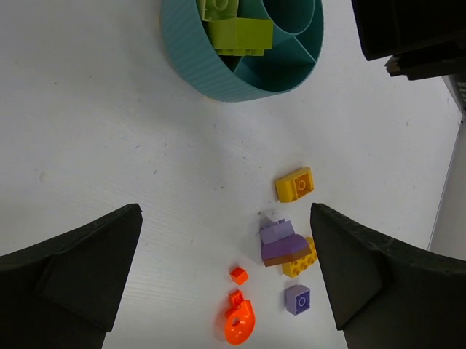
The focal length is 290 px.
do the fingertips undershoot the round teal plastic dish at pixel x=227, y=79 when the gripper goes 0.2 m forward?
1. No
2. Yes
1
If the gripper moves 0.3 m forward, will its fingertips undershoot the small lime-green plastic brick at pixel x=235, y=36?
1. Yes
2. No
2
